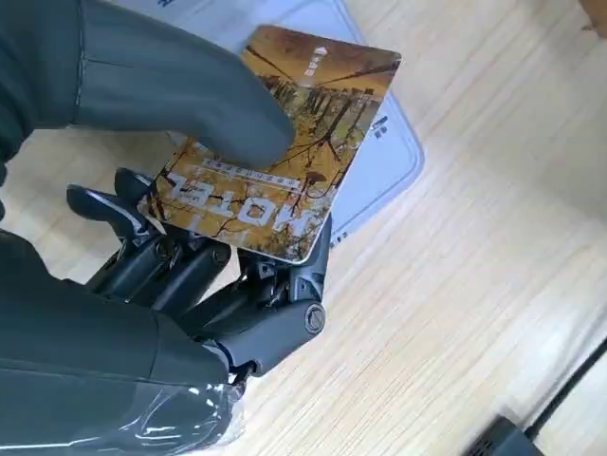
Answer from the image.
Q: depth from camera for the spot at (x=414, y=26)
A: 0.199 meters
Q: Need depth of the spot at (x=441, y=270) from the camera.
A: 0.236 meters
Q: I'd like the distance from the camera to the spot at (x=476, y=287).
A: 0.248 meters
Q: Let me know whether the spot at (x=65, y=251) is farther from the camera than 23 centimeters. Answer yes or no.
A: no
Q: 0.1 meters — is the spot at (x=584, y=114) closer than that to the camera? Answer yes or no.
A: no
